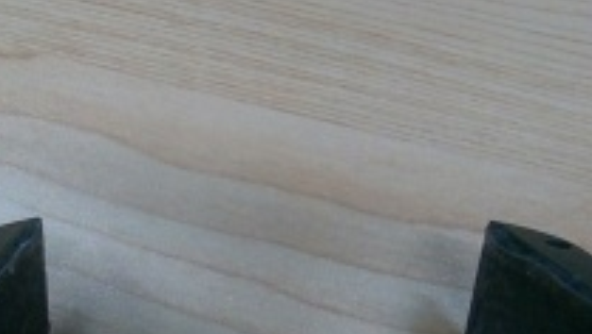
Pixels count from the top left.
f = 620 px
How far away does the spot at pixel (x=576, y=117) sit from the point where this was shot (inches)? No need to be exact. That's 6in.
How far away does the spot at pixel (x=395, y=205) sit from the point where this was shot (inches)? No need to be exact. That's 5in.
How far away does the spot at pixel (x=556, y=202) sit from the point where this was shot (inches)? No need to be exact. That's 5in.
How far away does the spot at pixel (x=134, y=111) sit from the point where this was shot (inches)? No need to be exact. That's 5in.
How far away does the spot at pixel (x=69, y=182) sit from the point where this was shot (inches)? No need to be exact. That's 5in.
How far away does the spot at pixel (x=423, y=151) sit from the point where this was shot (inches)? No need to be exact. That's 5in.
